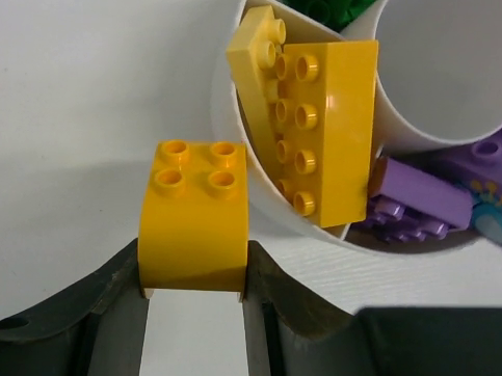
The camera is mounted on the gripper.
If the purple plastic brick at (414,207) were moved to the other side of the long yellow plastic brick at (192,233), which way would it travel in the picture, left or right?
left
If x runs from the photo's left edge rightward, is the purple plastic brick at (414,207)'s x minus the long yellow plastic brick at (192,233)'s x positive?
yes
